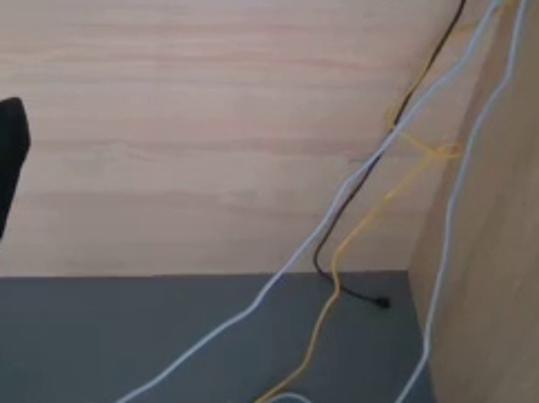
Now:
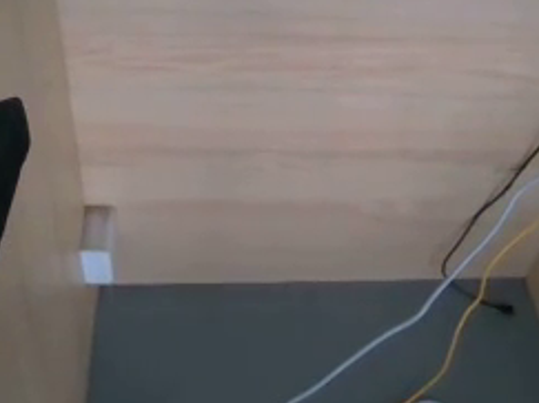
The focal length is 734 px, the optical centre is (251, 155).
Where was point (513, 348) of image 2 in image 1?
[383, 342]
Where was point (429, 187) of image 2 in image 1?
[285, 178]
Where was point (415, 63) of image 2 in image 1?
[240, 51]
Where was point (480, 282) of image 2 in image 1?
[358, 275]
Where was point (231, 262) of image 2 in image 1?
[104, 253]
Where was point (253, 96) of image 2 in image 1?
[85, 85]
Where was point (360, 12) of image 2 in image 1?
[172, 0]
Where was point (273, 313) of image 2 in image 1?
[143, 303]
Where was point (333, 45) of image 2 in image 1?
[153, 34]
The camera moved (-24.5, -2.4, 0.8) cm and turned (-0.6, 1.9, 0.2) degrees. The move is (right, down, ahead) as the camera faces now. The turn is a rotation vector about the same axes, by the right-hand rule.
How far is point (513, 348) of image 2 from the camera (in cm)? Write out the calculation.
In image 1: (383, 342)
Lens distortion: small
Corrected for the turn = (383, 342) rotated by (0.6, -1.9, -0.2) degrees = (358, 332)
Shift in x = 358 - 513 = -155 px
Pixels from centre = 358 - 251 = 107 px
Depth = (focal length * move right - pixels from centre * move ahead) / shift = (734 * (-24.5) - 107 * 0.8) / (-155) = (-17983 - 85.6) / (-155) = -18068.6 / (-155) = 116.6 cm
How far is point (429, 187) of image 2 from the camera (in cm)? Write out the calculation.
In image 1: (285, 178)
Lens distortion: small
Corrected for the turn = (285, 178) rotated by (0.6, -1.9, -0.2) degrees = (261, 170)
Shift in x = 261 - 429 = -168 px
Pixels from centre = 261 - 251 = 10 px
Depth = (focal length * move right - pixels from centre * move ahead) / shift = (734 * (-24.5) - 10 * 0.8) / (-168) = (-17983 - 8) / (-168) = -17991 / (-168) = 107.1 cm
